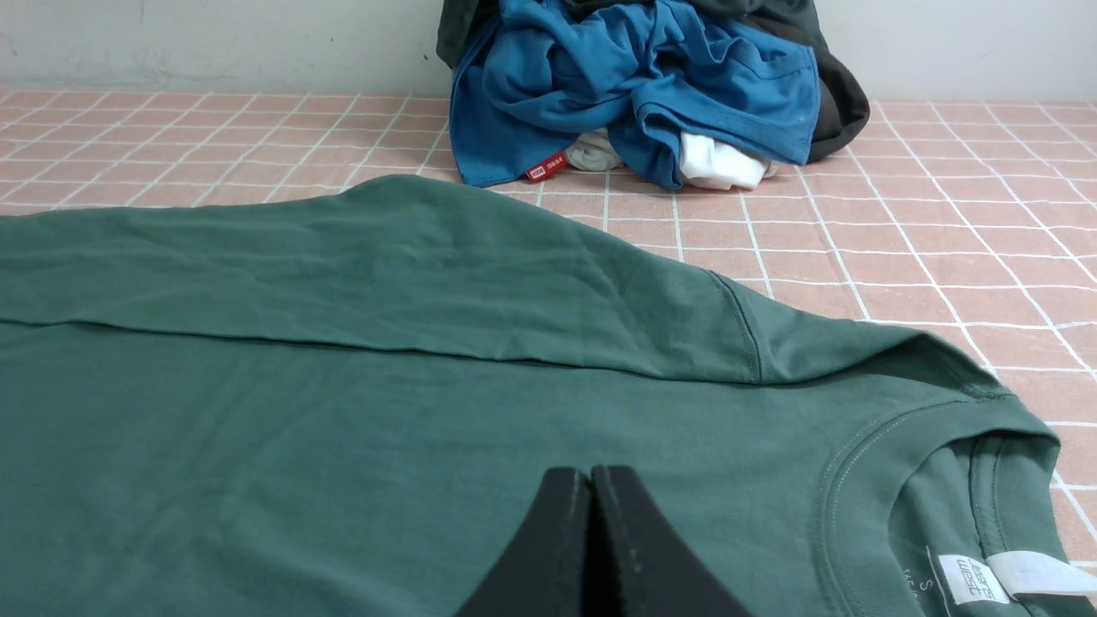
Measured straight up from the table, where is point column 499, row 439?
0.0 cm
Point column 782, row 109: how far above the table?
5.0 cm
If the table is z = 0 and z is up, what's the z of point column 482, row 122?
4.0 cm
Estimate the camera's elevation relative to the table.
24.4 cm
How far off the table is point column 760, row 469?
0.0 cm
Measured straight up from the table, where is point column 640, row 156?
2.3 cm
